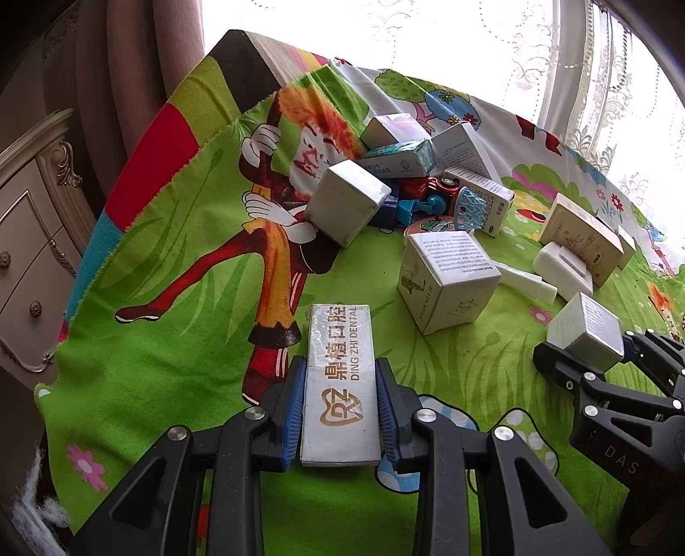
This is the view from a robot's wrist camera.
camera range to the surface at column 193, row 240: 0.137 m.
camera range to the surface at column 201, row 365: 0.102 m.
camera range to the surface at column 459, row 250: 0.130 m.
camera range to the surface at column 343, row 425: 0.094 m.
